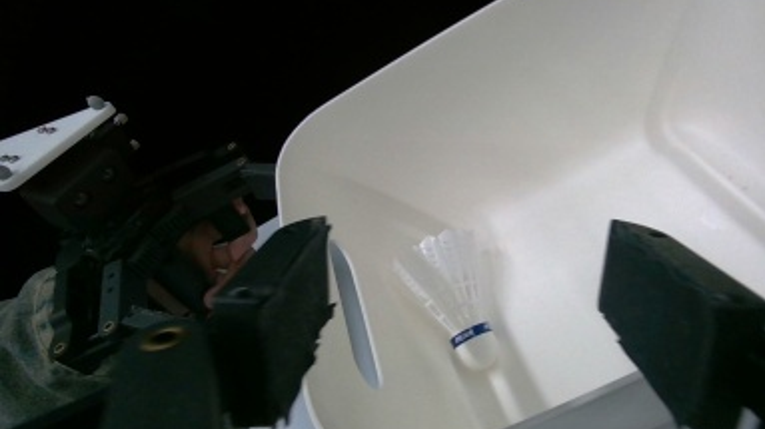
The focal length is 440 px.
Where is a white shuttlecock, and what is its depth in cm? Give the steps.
Pixel: (436, 268)
Edge pixels: (425, 240), (498, 345)
Size in pixels = √((498 - 425)² + (345 - 240)²) = 128 px
True size ≈ 7.9 cm
Distance from the camera = focal length · true size / size in pixels = 440 · 7.9 / 128 = 27.2 cm
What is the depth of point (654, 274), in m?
0.08
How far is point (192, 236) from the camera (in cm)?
27.7
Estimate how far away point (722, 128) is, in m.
0.28
